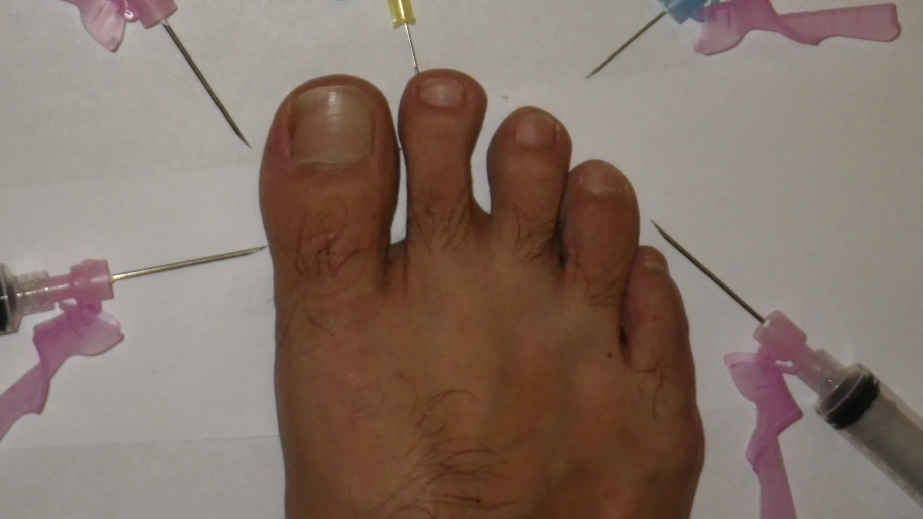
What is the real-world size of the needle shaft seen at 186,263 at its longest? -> roughly 3.7 cm
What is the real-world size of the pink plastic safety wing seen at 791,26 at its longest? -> roughly 4.6 cm
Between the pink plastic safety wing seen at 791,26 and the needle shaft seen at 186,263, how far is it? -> roughly 15.2 cm
